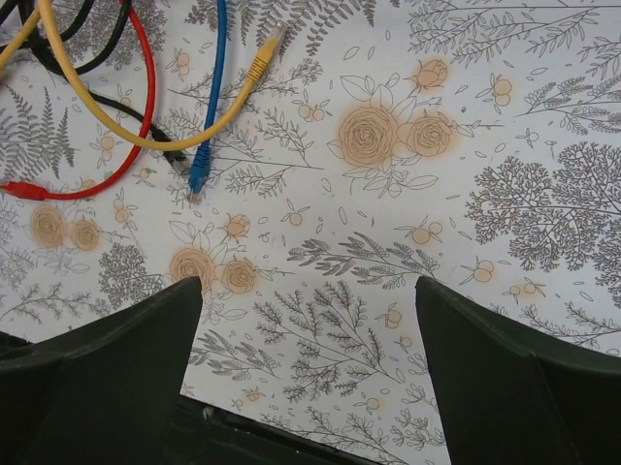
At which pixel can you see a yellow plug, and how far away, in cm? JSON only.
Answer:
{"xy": [264, 58], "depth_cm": 26.1}

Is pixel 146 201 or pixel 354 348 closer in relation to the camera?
pixel 354 348

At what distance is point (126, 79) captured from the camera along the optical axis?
0.990ft

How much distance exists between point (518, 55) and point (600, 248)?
13.1 centimetres

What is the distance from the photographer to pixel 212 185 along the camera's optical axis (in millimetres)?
294

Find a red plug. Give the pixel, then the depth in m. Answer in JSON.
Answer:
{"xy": [23, 190], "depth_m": 0.324}

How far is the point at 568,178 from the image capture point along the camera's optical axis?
0.774ft

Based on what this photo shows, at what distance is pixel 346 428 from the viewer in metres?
0.29

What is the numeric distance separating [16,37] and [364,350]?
1.204 ft

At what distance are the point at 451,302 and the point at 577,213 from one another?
0.589 ft

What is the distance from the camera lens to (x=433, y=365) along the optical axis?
0.13m

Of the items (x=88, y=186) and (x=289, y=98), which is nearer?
(x=289, y=98)

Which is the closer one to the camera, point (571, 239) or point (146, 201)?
point (571, 239)

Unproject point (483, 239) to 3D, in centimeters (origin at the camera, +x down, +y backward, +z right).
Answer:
(0.2, -25.2, 11.5)

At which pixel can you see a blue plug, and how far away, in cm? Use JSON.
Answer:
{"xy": [197, 181], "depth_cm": 28.3}

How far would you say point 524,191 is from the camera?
0.796ft

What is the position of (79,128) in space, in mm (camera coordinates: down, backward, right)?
(-91, -317, -195)

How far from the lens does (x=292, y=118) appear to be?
0.27m

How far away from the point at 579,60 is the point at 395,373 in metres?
0.23

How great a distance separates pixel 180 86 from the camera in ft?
0.95
